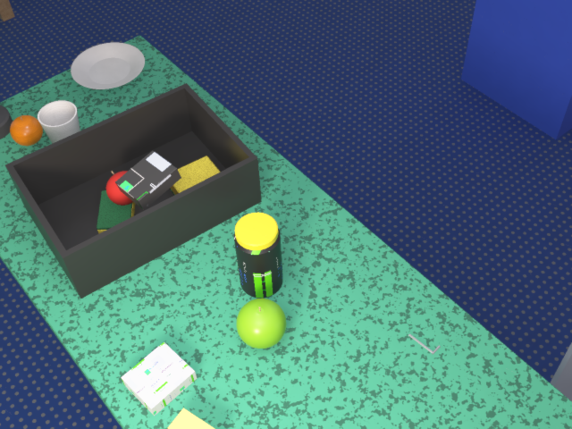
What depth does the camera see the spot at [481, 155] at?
about 8.3 feet
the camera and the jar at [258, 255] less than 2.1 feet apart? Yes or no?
no
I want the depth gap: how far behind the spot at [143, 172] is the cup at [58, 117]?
about 0.7 feet
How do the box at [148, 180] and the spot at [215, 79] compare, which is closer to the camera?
the box at [148, 180]
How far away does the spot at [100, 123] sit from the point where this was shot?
about 4.5 feet
